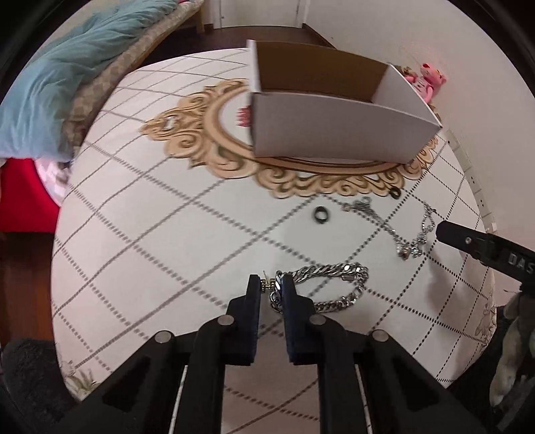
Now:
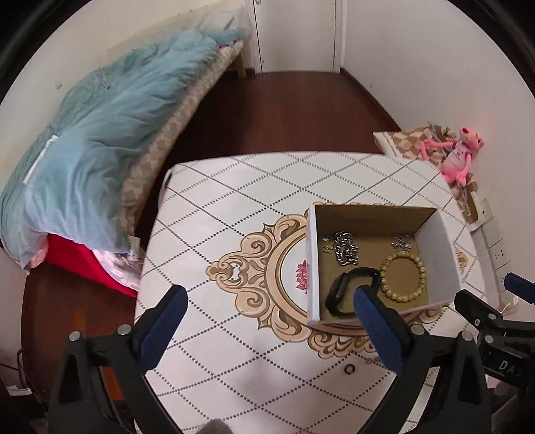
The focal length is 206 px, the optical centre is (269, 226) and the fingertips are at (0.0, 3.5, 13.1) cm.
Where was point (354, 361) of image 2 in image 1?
[325, 204]
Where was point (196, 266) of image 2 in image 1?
[130, 129]
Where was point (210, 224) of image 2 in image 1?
[151, 97]
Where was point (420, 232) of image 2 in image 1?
[376, 95]
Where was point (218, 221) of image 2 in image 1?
[160, 93]
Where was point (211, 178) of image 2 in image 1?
[158, 71]
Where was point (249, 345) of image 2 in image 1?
[177, 190]
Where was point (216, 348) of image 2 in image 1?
[137, 202]
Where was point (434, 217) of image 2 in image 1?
[388, 73]
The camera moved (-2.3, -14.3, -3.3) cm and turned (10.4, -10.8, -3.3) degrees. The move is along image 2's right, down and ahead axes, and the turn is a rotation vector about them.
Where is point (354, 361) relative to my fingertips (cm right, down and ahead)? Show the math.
Same point in image 1: (325, 204)
Lens distortion: too large to triangulate
Depth ~ 18.7 cm
Right of the camera ~ 9.9 cm
Down from the camera ~ 15.8 cm
Offset = (right, down, depth) - fingertips = (9.9, 15.8, 18.7) - (0.0, 3.5, 13.1) = (9.9, 12.3, 5.6) cm
Would the fingertips close on that exact spot? no
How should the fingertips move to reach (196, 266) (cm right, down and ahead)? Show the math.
Same point in image 1: (130, 129)
Lens distortion: too large to triangulate
Depth ~ 26.4 cm
Right of the camera ~ -9.9 cm
Down from the camera ~ 5.5 cm
Offset = (right, down, depth) - fingertips = (-9.9, 5.5, 26.4) - (0.0, 3.5, 13.1) = (-9.9, 2.0, 13.3) cm
Would the fingertips close on that exact spot? no
